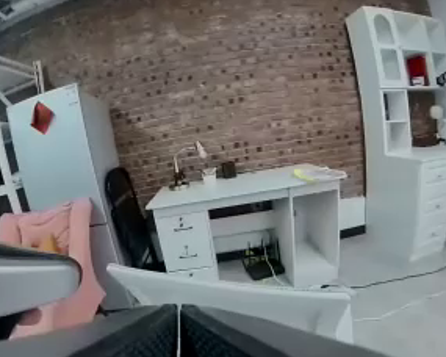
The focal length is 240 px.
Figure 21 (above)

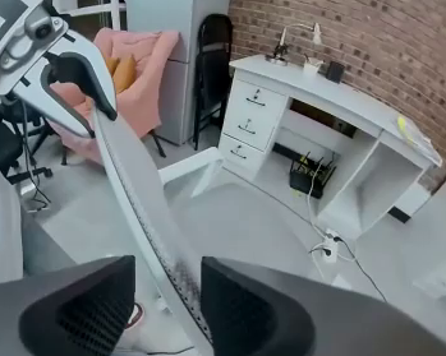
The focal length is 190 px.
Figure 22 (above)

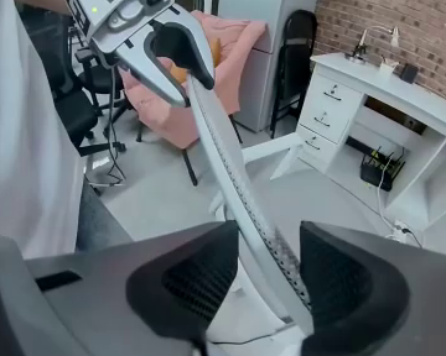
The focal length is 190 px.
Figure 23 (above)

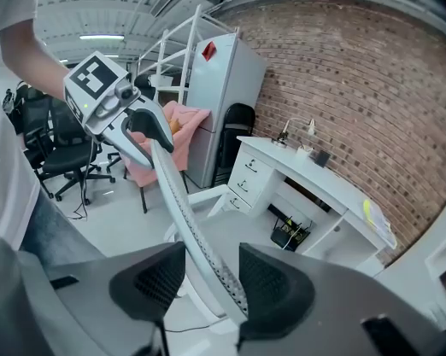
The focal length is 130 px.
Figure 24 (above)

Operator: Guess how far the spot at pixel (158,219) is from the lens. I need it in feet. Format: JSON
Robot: {"value_ft": 3.4}
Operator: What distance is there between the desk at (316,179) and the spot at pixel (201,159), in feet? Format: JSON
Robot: {"value_ft": 3.3}
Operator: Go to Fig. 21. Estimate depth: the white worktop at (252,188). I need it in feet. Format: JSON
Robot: {"value_ft": 4.8}
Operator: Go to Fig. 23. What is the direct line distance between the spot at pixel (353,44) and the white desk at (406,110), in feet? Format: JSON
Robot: {"value_ft": 2.6}
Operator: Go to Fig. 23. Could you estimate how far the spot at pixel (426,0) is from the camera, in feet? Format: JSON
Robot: {"value_ft": 1.2}
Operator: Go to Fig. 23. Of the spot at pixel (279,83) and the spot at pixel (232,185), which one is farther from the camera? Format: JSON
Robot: {"value": "spot at pixel (279,83)"}
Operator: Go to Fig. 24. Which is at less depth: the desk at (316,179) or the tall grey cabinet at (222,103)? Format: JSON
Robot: {"value": "desk"}
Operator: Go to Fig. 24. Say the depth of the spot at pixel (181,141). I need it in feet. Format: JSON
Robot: {"value_ft": 3.3}
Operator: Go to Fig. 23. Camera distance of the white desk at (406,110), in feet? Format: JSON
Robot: {"value_ft": 2.0}
